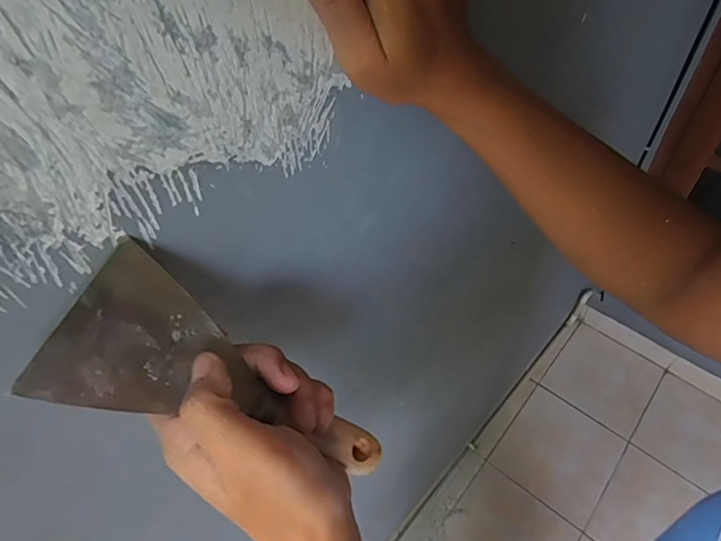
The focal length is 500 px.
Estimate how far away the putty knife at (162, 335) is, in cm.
24.4
